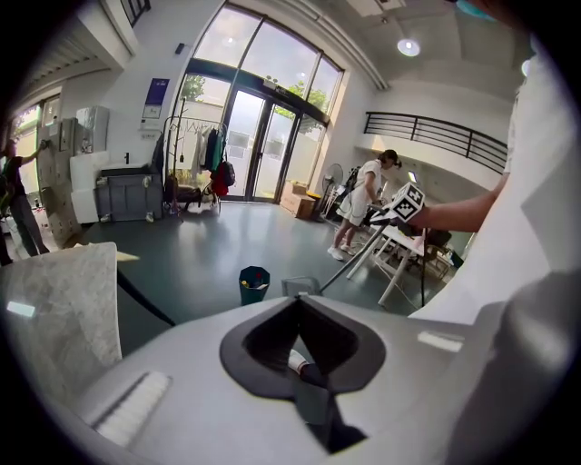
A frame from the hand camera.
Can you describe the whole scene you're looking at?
You're in a bright, high-ceilinged room with a greenish-grey floor and tall windows above the double doors. A person in white stands by a table on the right, and another person is by stacked boxes on the far left. Clothes hang on a rack near the doors, and a bin stands on the floor in the middle.

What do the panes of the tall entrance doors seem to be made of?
They seem to be made of clear glass.

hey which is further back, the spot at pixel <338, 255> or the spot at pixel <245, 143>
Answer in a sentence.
For the spot at pixel <338, 255> versus the spot at pixel <245, 143>, the deeper object is the spot at pixel <245, 143>.

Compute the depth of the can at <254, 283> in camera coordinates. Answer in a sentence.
The distance from the camera to the can at <254, 283> is 3.2 feet.

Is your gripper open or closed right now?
The gripper looks open, with a gap visible between its dark jaws.

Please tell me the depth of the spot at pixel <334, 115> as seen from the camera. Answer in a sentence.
Judging by eye, the spot at pixel <334, 115> is 9.6 feet from the camera.

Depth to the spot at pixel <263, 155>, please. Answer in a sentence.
The distance from the camera to the spot at pixel <263, 155> is 9.0 feet.

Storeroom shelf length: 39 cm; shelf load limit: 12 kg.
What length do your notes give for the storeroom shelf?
39 cm

